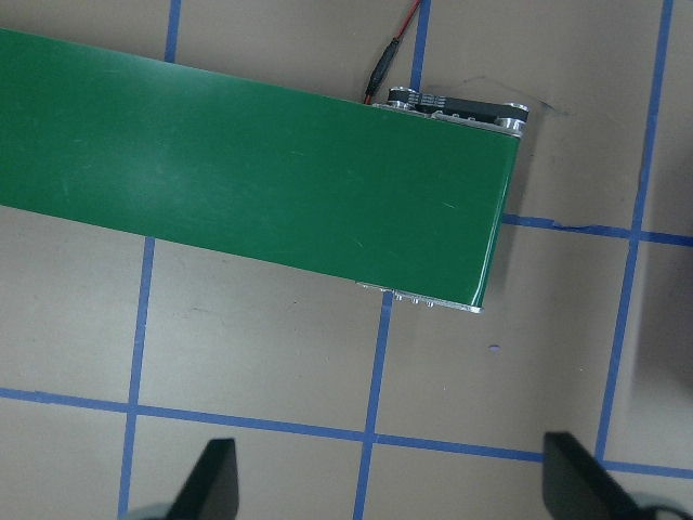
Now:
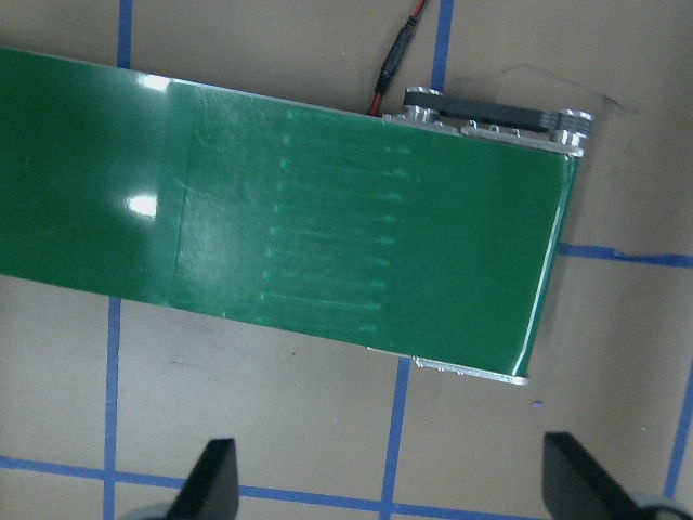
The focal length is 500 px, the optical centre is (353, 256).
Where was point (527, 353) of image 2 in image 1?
[482, 288]
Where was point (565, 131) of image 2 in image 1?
[508, 119]
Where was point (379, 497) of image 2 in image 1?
[363, 428]
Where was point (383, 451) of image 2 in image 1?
[367, 388]
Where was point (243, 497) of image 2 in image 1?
[247, 429]
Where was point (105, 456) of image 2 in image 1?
[130, 391]
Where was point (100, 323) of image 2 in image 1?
[134, 274]
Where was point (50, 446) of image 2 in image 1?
[82, 382]
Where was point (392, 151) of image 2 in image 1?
[378, 129]
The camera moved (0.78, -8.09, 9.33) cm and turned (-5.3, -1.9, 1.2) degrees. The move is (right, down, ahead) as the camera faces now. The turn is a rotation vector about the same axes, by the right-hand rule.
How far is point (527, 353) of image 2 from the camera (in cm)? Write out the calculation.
In image 1: (482, 288)
Lens distortion: small
Without the rotation = (482, 288) rotated by (5.3, 1.9, -1.2) degrees = (500, 239)
Disparity in y = 239 - 353 = -114 px
Pixels from centre = 239 - 256 = -17 px
Depth = (focal length × move down - pixels from centre × move ahead) / disparity = (500 × (-8.09) - (-17) × 9.33) / (-114) = (-4045 - (-158.61)) / (-114) = -3886.39 / (-114) = 34.1 cm
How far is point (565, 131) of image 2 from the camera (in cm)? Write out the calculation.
In image 1: (508, 119)
Lens distortion: small
Without the rotation = (508, 119) rotated by (5.3, 1.9, -1.2) degrees = (528, 62)
Disparity in y = 62 - 131 = -69 px
Pixels from centre = 62 - 256 = -194 px
Depth = (focal length × move down - pixels from centre × move ahead) / disparity = (500 × (-8.09) - (-194) × 9.33) / (-69) = (-4045 - (-1810.02)) / (-69) = -2234.98 / (-69) = 32.4 cm
